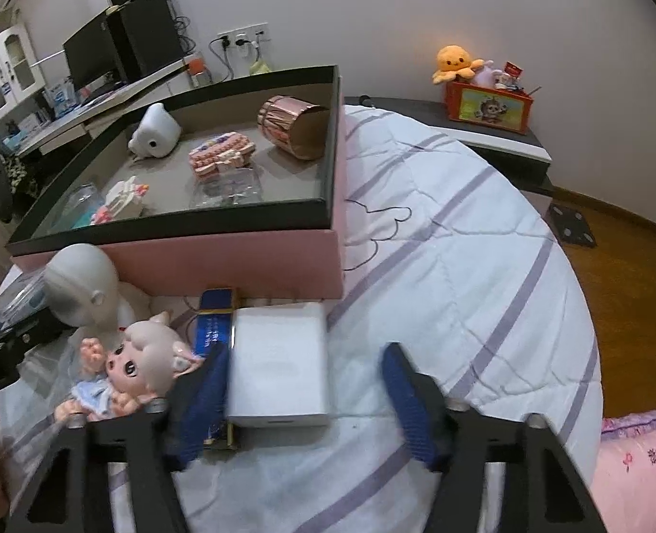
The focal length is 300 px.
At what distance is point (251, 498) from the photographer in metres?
0.09

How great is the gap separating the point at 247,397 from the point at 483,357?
10.2 cm

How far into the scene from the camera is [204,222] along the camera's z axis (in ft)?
0.37

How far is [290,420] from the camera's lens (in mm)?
98

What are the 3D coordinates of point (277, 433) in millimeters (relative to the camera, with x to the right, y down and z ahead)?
(-20, 68, 105)

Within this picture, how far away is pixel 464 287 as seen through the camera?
14.0 cm

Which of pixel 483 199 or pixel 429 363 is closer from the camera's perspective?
pixel 429 363

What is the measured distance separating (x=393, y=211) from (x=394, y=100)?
112.9 cm

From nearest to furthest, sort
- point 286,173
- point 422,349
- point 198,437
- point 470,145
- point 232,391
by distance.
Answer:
point 198,437 → point 232,391 → point 422,349 → point 286,173 → point 470,145

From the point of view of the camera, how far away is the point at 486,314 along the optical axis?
0.423ft

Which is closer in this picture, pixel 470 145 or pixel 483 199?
pixel 483 199

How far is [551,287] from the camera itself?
0.436 ft

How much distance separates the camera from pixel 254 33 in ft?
3.12

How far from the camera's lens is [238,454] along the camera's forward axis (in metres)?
0.10

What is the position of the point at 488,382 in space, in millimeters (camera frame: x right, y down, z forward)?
(71, 49, 108)

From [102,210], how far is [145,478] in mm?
225

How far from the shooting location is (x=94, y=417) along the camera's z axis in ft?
0.27

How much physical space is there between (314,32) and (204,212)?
1.25 meters

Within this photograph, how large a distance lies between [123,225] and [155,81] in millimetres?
1167

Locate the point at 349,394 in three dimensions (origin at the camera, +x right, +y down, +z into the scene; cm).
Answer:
(0.9, 5.3, 11.4)

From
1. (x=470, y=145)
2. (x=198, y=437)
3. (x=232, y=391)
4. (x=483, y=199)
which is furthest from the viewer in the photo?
(x=470, y=145)

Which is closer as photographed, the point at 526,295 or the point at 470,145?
the point at 526,295

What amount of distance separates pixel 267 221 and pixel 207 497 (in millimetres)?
118
